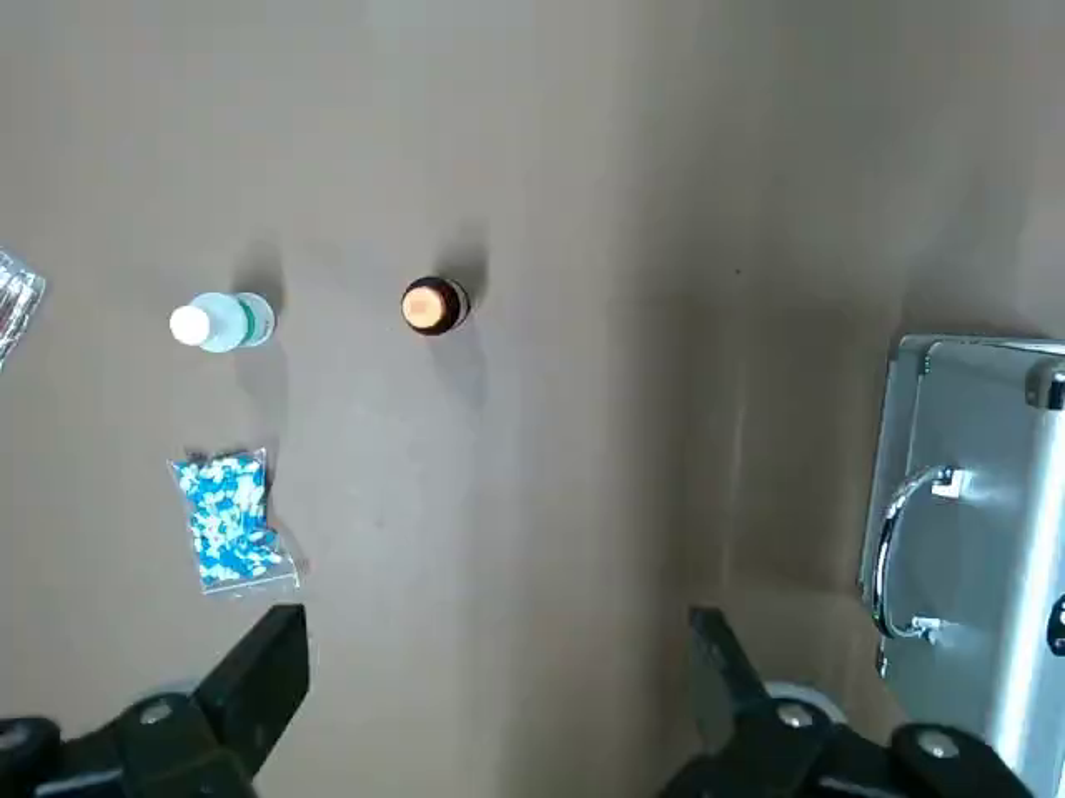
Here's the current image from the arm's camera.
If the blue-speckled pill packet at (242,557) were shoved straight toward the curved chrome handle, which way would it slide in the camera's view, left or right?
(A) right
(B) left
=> A
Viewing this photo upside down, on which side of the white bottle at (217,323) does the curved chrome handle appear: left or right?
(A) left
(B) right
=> A
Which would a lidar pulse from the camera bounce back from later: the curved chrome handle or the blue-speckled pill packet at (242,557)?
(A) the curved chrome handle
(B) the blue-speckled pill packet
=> B
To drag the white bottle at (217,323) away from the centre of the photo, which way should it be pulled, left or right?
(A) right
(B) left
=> B
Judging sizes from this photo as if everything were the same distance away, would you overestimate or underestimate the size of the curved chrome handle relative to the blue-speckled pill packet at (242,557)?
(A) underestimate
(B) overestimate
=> B
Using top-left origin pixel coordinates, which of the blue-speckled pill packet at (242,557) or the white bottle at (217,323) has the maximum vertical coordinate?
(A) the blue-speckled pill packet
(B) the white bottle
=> A
